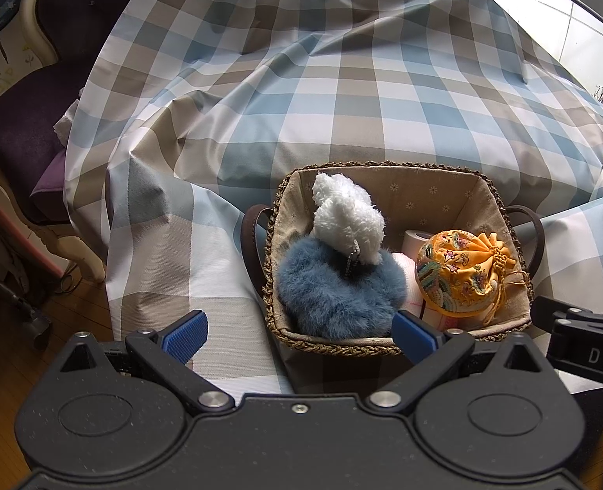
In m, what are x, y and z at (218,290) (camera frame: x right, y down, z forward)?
(-0.063, 0.034, 0.214)

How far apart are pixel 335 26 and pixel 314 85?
11.11 inches

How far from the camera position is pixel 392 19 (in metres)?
0.454

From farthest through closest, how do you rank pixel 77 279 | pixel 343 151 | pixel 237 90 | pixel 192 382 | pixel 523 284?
pixel 77 279 > pixel 237 90 > pixel 343 151 > pixel 523 284 > pixel 192 382

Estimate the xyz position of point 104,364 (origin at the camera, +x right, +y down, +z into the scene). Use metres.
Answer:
(-0.055, 0.033, 0.063)

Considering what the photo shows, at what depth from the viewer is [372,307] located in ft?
0.667

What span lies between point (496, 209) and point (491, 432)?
0.915 feet

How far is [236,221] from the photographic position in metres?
0.288

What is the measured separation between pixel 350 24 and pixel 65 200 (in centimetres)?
66.3

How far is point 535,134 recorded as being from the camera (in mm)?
327

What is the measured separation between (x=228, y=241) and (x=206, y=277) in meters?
0.040

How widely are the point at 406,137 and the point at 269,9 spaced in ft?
1.592

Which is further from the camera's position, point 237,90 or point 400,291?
point 237,90

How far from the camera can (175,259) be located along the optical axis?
20.3 cm

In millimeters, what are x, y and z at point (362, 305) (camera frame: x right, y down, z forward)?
(43, 43, 201)

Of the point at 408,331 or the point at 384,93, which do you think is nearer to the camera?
the point at 408,331

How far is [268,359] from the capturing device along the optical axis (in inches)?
8.13

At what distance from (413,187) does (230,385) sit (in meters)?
0.260

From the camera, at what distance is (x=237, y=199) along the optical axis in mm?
319

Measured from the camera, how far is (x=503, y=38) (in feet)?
1.451

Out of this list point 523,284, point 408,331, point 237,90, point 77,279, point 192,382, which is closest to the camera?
point 192,382

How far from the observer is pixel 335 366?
0.218 metres

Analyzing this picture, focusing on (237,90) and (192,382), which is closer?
(192,382)
